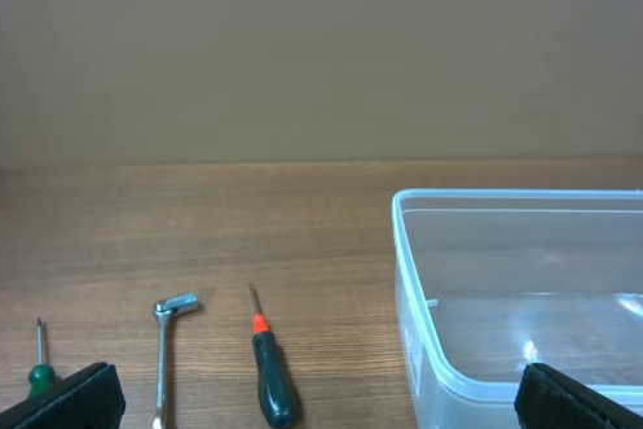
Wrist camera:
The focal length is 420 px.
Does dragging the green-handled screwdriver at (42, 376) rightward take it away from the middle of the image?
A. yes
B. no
B
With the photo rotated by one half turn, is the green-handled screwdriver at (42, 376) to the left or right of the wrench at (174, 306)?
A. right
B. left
A
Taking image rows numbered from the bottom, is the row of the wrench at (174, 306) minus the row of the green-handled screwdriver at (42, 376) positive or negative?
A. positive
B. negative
A
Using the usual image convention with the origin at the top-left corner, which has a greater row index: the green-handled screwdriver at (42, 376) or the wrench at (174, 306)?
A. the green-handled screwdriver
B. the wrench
A
